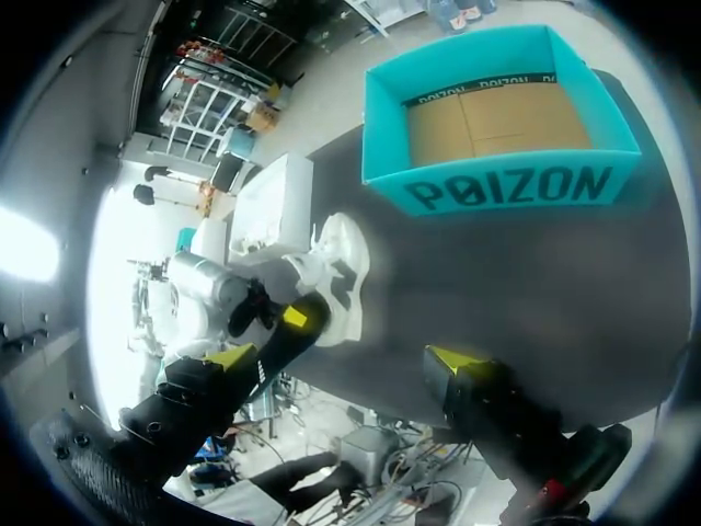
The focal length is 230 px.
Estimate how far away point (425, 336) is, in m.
0.381
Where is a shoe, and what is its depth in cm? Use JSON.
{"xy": [334, 269], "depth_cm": 45.5}
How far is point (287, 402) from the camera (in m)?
1.799
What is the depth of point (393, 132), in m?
0.392
